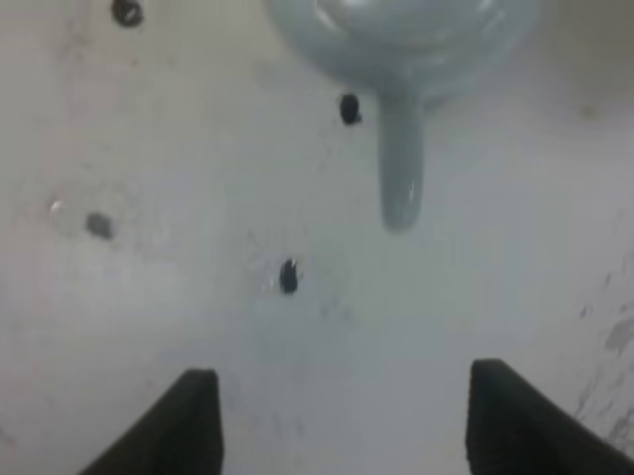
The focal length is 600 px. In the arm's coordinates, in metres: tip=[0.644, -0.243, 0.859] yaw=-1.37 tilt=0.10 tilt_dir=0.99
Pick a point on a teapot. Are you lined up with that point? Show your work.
Teapot: at (396, 24)
Where the gripper would land: (337, 225)
Error right in the image ≈ 0.018 m
Error up in the image ≈ 0.070 m
Image right, in the arm's axes = (cos(yaw), sin(yaw)) = (cos(-1.37), sin(-1.37)) = (0.199, -0.980)
Image up, in the arm's axes = (-sin(yaw), cos(yaw)) = (0.980, 0.199)
Move = error right · image right + error up · image up = 0.018 · (0.199, -0.980) + 0.070 · (0.980, 0.199) = (0.072, -0.004) m
New position = tip + move = (0.644, -0.243) + (0.072, -0.004) = (0.716, -0.247) m
Distance to move = √(0.072² + (-0.004)²) = 0.072 m
Lined up (within 0.02 m)? 0.072 ≥ 0.02, so no
